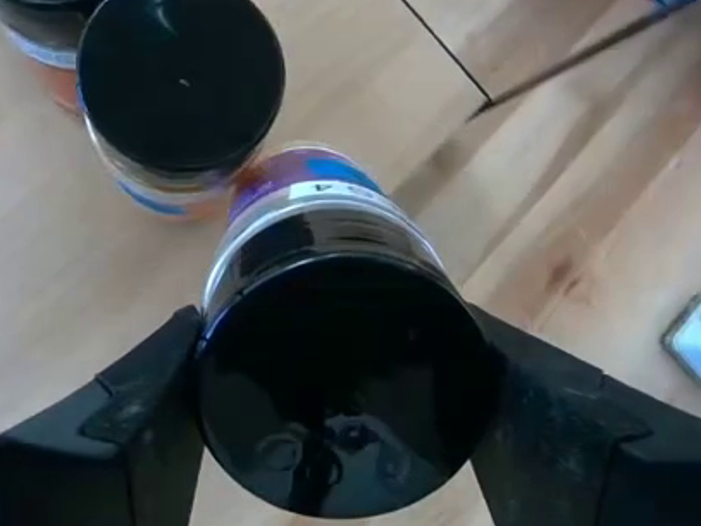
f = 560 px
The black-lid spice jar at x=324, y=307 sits 29 millimetres from the gripper's fingertips.
